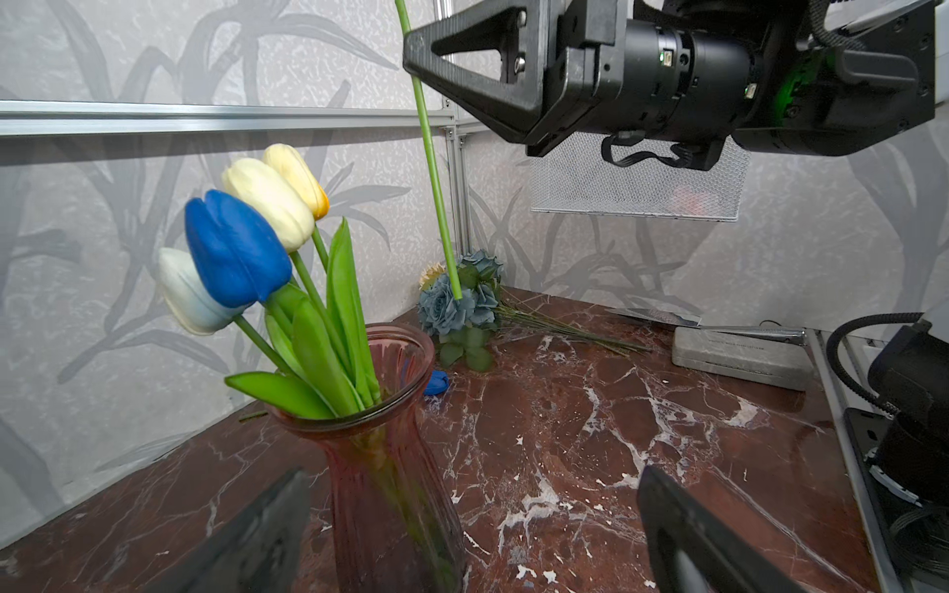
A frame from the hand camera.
After turning this image a quarter turn counterclockwise, is the white tulip at (202, 316) below or above the vase at (397, 528)? below
Which side of the vase at (397, 528), right or left in the image, would need padding to protect it from a sideways knock against the white tulip at (202, 316)? left
Would a small leftward step of the gripper, as seen by the wrist camera, shrink its side-to-side gap to the blue tulip at (241, 262)? yes
Where would you grab the blue tulip at (241, 262), its right or left side, to pull it in toward the middle of the image? right
